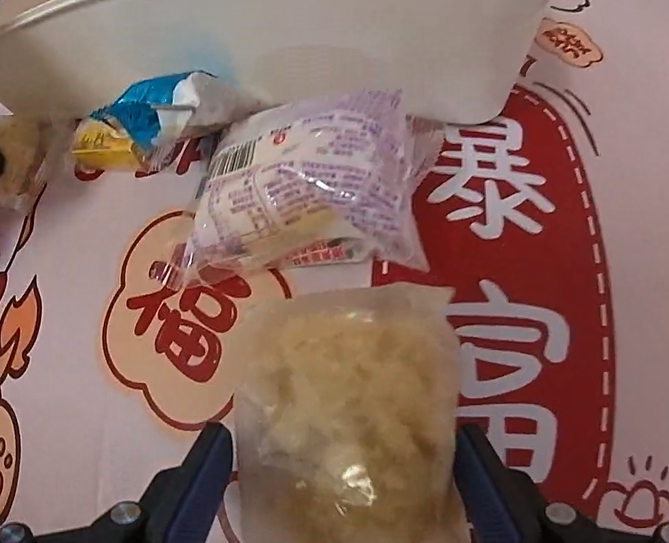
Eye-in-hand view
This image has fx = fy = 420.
Ranking the spot at pixel x=496, y=214 and the spot at pixel x=333, y=215 by distance from the camera, which comes out farther?
Answer: the spot at pixel x=496, y=214
Distance of the spot at pixel x=657, y=110 from the lens?
Answer: 18.3 cm
distance the spot at pixel x=232, y=476 and the spot at pixel x=114, y=476
Answer: 5.0 cm
What's the distance from my viewpoint to the spot at pixel x=232, y=476?
Answer: 12.4 cm
